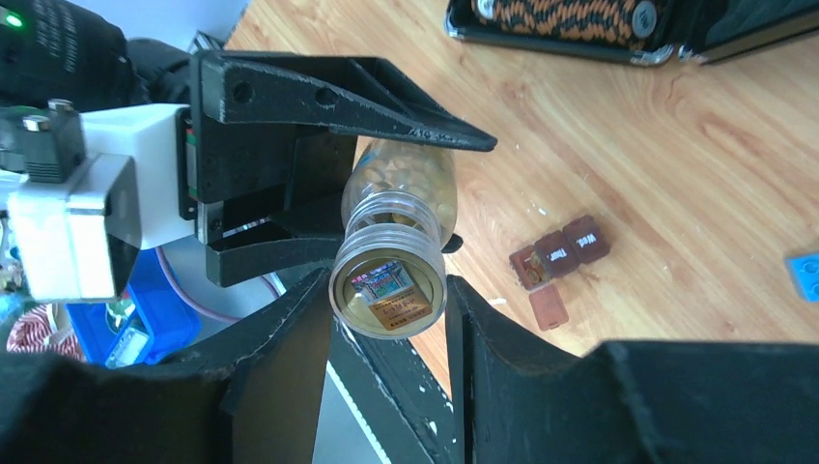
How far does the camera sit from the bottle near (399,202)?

6.2 inches

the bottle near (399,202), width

1.4 inches

